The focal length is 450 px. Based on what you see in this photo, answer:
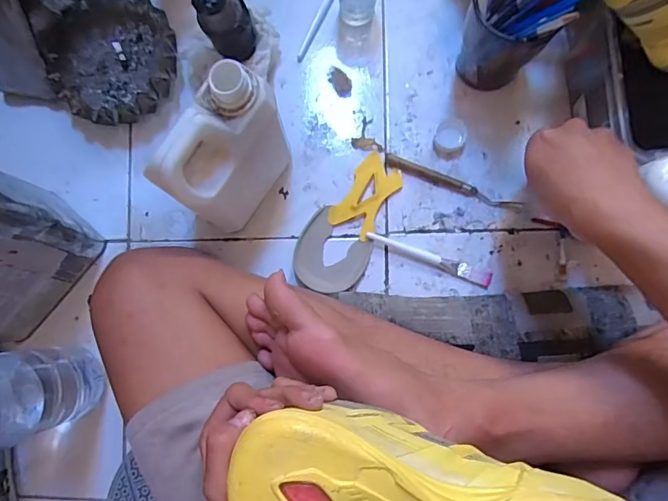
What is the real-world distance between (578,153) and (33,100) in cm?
61.4

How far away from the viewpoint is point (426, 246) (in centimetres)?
50.7

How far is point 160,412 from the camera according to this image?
32.7 centimetres

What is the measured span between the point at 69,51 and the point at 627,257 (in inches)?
24.37

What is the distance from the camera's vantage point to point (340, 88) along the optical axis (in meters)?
0.541

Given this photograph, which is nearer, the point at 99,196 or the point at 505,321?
the point at 505,321

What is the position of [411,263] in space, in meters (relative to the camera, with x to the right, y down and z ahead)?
(0.084, 0.016, 0.504)

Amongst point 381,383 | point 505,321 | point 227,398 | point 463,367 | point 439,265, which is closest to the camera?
point 227,398

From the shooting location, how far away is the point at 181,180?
360 mm

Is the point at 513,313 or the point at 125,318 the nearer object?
the point at 125,318

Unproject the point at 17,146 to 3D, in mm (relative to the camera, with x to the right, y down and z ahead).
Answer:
(-392, -128, 534)

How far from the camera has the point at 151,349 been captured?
13.65 inches

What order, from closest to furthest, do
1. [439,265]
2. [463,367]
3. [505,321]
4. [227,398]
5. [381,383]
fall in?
[227,398], [381,383], [463,367], [505,321], [439,265]

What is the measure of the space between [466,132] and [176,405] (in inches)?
16.41

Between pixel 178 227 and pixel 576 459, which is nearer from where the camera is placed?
pixel 576 459

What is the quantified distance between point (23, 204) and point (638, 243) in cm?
49.7

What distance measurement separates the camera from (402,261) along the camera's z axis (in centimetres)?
50.5

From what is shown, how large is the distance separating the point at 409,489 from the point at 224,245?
13.77 inches

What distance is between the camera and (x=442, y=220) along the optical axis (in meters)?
0.513

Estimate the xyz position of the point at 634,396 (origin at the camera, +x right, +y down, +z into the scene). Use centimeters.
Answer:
(23.0, 11.4, 35.6)

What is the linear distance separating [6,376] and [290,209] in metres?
0.338

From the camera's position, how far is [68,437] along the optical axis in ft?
1.581

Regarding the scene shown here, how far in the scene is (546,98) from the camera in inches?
20.78
